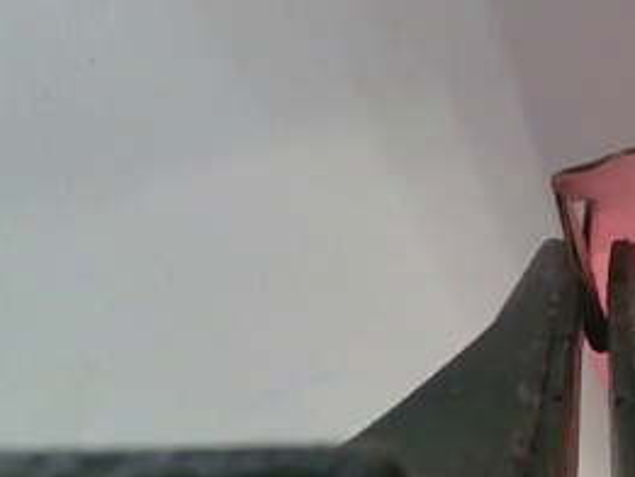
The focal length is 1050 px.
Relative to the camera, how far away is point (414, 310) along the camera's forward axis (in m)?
0.276

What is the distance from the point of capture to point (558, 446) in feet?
0.271

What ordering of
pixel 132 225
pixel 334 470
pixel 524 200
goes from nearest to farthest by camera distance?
pixel 334 470 → pixel 524 200 → pixel 132 225

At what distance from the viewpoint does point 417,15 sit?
272 mm

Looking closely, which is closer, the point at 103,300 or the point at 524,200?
the point at 524,200

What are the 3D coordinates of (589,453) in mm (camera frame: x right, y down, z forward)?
(70, 56, 267)

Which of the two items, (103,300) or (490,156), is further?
(103,300)

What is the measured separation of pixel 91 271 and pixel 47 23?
6.5 cm

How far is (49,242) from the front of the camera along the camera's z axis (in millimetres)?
296

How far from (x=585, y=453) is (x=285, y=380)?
7.9 cm

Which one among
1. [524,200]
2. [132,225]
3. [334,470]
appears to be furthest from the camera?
[132,225]

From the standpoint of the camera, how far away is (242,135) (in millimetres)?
283

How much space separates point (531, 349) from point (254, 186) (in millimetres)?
187

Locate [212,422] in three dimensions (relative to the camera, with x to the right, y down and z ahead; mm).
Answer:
(-24, 46, 289)

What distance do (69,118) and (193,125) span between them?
1.25 inches

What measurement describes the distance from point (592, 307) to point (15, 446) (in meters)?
0.205

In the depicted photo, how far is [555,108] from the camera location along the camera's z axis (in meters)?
0.265

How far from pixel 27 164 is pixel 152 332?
54mm

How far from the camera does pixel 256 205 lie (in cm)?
28.3

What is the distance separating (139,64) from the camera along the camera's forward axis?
28.9 cm

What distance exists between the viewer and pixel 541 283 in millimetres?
122

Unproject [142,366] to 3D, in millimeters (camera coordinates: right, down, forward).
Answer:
(-42, 32, 292)
